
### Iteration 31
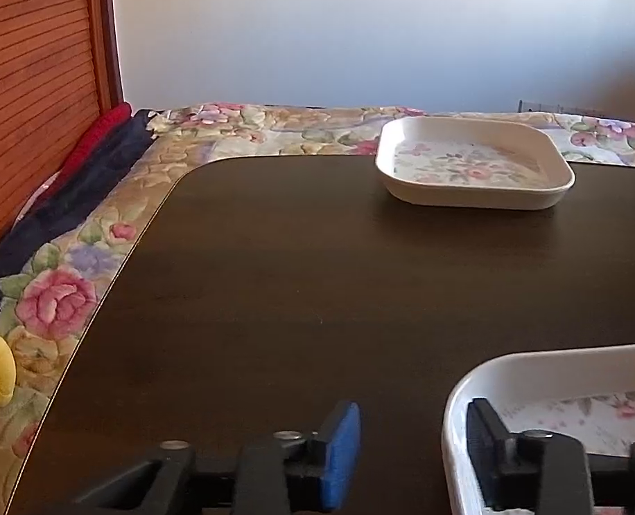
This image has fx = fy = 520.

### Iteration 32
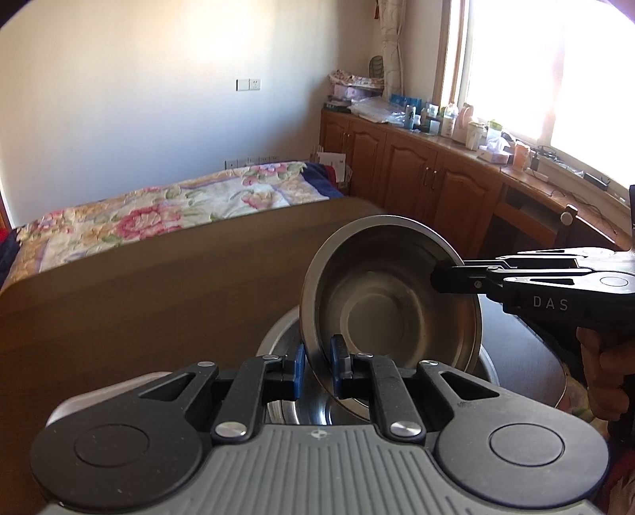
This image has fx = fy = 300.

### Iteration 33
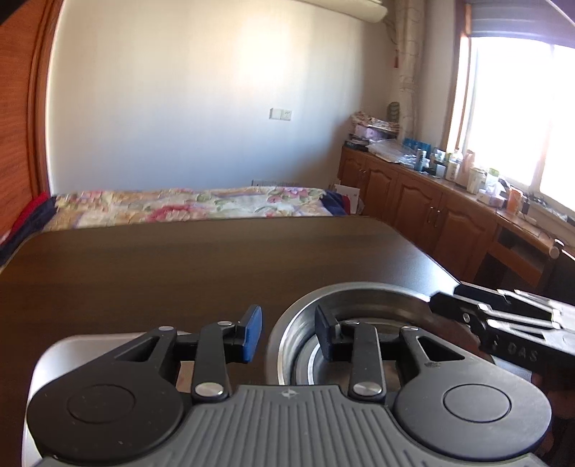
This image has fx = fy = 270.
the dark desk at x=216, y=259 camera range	33cm
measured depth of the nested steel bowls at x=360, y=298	20cm
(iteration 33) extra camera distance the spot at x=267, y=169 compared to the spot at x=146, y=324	192cm
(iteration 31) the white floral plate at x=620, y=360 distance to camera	18cm
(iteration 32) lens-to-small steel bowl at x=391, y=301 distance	20cm
